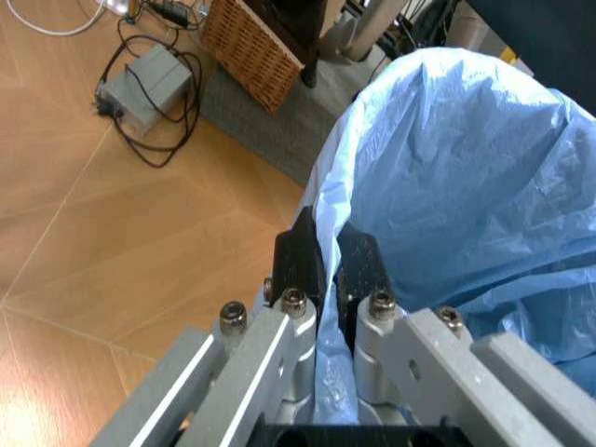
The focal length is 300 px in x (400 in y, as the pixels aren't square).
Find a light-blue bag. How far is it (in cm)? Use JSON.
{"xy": [458, 160], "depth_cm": 17.2}
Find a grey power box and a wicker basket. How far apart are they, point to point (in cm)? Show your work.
Grey power box: at (164, 76), depth ≈ 92.8 cm
Wicker basket: at (253, 55), depth ≈ 91.5 cm
Gap across the image ≈ 28.2 cm
Depth gap = 92.8 - 91.5 = 1.3 cm
Total distance = √(gap across the image² + depth gap²) = √(28.2² + 1.3²) = 28.2 cm
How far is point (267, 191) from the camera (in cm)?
103.1
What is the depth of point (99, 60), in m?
0.897
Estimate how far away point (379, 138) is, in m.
0.142
